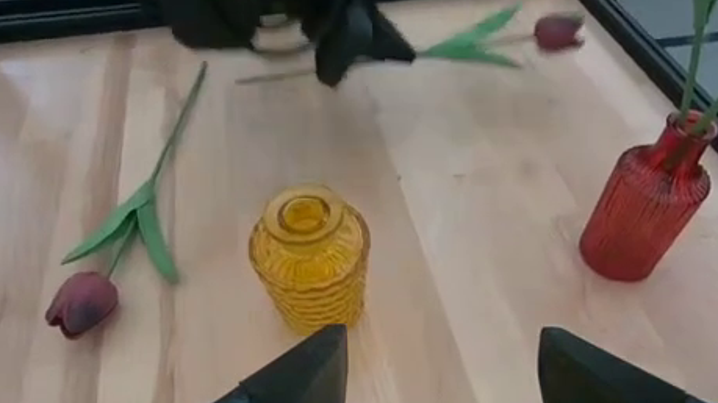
| tool tip to the red vase located at (656,191) along axis | 8.5 inches |
| claw tip to the yellow vase located at (308,246) distance | 7.2 inches |
| the red vase located at (656,191) sideways distance from gripper | right 5.9 inches |
